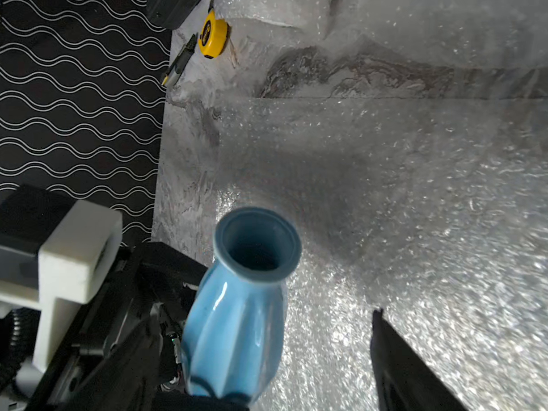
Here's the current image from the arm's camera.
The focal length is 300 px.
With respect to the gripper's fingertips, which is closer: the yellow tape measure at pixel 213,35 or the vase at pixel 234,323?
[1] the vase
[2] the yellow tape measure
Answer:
1
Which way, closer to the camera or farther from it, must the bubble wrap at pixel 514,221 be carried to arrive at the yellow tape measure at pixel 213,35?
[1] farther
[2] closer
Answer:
1
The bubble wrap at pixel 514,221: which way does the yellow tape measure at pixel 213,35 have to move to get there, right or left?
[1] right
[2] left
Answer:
1
